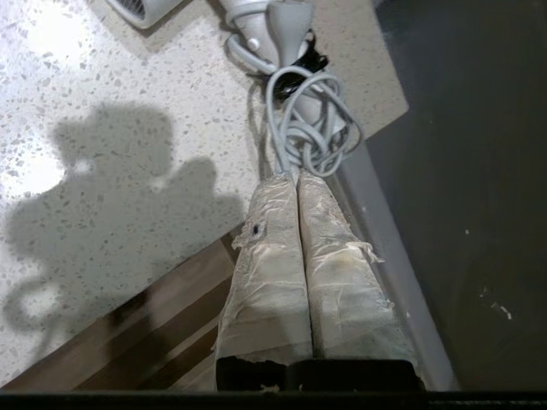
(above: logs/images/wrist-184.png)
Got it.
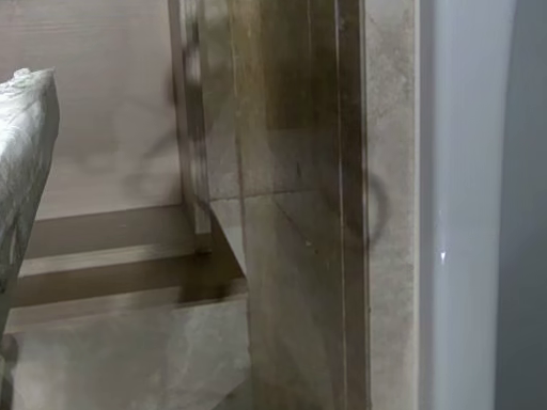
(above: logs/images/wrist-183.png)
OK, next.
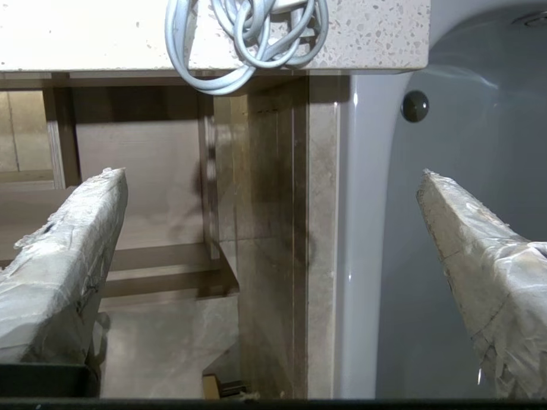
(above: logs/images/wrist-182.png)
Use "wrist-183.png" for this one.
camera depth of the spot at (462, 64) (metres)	0.548
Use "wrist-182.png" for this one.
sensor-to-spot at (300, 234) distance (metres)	0.615
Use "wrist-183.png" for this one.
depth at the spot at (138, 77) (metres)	0.813
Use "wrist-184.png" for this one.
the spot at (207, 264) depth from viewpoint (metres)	0.910
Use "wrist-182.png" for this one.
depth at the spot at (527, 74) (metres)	0.872
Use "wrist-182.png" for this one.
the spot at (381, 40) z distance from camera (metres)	0.266
